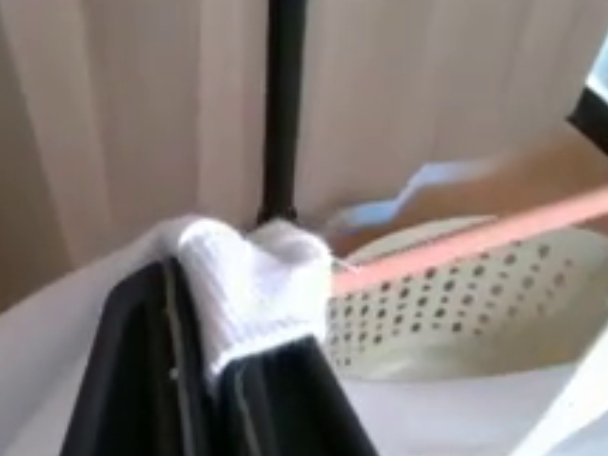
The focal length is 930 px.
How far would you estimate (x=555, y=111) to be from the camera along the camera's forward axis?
1.718 meters

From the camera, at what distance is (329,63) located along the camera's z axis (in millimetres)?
1228

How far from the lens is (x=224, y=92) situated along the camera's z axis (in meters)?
1.183

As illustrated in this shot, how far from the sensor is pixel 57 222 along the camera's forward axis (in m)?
1.201

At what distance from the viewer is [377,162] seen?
1.482m

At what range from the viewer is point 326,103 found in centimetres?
129.1

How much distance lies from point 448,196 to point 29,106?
84.8cm

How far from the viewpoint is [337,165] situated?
142.4 centimetres

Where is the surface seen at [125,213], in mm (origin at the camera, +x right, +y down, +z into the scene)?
(-248, -20, 1260)

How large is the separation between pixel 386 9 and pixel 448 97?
28.2 centimetres

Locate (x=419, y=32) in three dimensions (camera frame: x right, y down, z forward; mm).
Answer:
(142, -253, 1293)

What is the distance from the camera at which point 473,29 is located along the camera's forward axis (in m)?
1.367

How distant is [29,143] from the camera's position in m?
1.075

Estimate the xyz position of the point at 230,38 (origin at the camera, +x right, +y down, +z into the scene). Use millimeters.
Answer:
(-92, -223, 1122)
